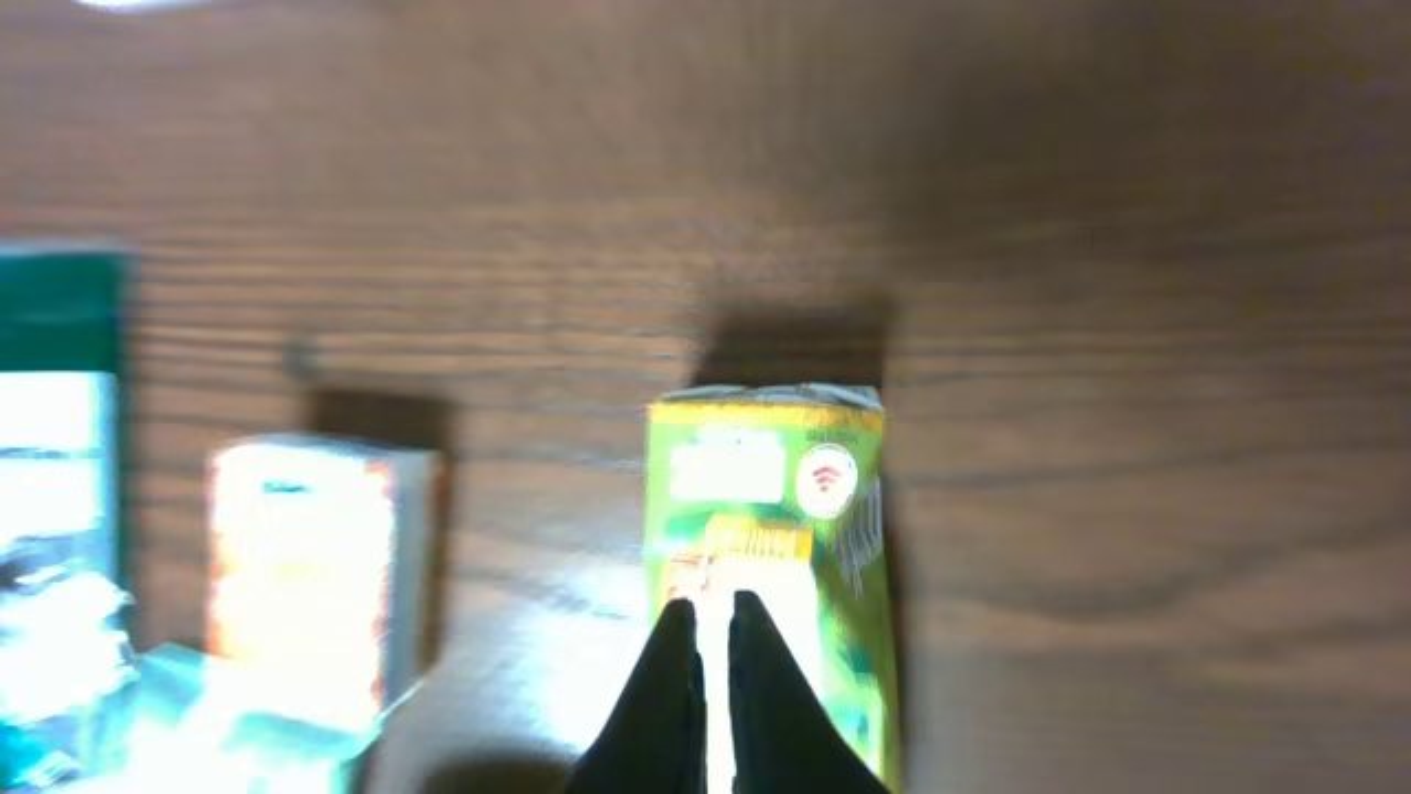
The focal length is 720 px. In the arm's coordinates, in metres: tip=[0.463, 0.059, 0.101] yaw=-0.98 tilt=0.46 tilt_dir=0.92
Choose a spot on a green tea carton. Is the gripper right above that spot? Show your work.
Green tea carton: pixel (761, 453)
Where the gripper would land: (745, 556)
Error right in the picture ≈ 0.004 m
Error up in the picture ≈ 0.022 m
Picture right, in the arm's axes = (cos(yaw), sin(yaw)) = (cos(-0.98), sin(-0.98)) = (0.557, -0.830)
Picture up, in the arm's axes = (-sin(yaw), cos(yaw)) = (0.830, 0.557)
Move = error right × picture right + error up × picture up = 0.004 × (0.557, -0.830) + 0.022 × (0.830, 0.557) = (0.020, 0.009) m
Goal = tip + move = (0.463, 0.059) + (0.020, 0.009) = (0.483, 0.068) m
Distance to move = √(0.020² + 0.009²) = 0.022 m
Lined up (within 0.02 m)? 0.022 ≥ 0.02, so no
